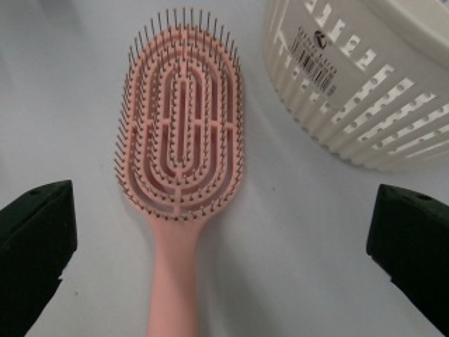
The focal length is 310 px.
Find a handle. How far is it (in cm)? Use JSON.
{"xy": [173, 322], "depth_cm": 14.1}
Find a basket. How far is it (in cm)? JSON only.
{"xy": [378, 62], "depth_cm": 10.7}
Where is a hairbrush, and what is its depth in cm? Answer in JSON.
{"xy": [178, 160], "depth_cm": 17.2}
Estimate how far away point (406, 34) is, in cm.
9.2
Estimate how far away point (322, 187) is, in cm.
18.0
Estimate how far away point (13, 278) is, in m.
0.054
